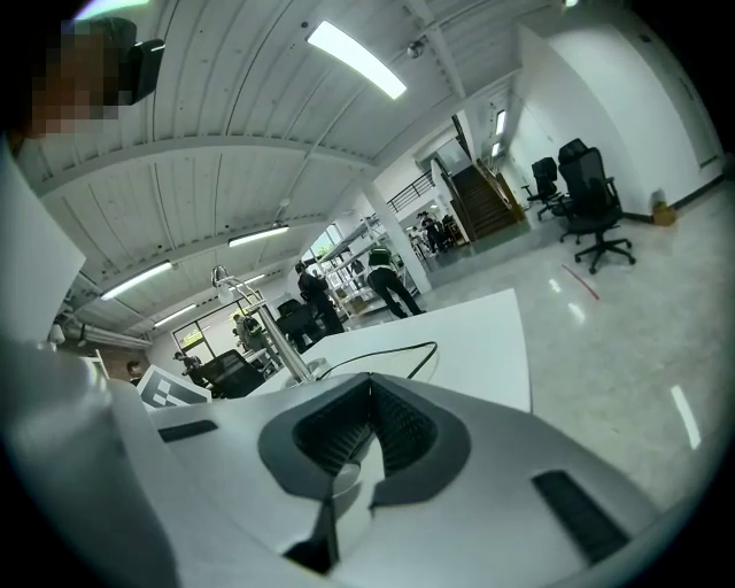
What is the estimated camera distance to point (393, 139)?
252.9 cm

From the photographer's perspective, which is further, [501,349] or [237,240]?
[237,240]

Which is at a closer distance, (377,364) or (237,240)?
(377,364)

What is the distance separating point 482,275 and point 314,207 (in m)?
3.640

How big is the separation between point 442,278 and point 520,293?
6.130 feet

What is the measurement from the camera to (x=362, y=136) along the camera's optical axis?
2.162 metres

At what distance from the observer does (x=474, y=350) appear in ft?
0.727

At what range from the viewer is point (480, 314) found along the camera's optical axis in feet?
0.966

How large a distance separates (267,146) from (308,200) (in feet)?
6.125

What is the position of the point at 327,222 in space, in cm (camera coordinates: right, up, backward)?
(-102.6, 172.6, -419.6)

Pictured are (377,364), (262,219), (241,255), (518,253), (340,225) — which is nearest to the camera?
(377,364)

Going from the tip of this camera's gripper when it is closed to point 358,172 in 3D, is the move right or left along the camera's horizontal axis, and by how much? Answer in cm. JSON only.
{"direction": "left", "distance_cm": 18.2}

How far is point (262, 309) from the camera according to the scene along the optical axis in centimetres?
39.4

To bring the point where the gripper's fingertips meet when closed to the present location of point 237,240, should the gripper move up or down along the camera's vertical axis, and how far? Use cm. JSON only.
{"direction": "up", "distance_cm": 86.6}

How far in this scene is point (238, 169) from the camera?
5.195ft

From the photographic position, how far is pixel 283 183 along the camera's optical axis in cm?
234.7

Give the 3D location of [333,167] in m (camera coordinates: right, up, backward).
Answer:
(-0.600, 2.138, -2.621)

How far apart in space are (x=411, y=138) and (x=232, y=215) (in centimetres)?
328.7

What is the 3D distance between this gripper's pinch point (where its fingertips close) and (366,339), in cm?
41.4

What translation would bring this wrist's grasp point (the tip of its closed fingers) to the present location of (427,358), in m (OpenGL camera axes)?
(0.091, -0.044, -0.121)

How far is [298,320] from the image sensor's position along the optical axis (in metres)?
2.217

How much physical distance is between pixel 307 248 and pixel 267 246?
109.5 centimetres

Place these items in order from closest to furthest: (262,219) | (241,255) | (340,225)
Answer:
1. (262,219)
2. (241,255)
3. (340,225)

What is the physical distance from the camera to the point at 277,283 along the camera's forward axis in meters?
5.054

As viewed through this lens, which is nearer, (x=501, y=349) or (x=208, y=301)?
(x=501, y=349)

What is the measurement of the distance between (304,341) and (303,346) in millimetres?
67

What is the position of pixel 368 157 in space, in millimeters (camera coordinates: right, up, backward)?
(-1, 2468, -2785)
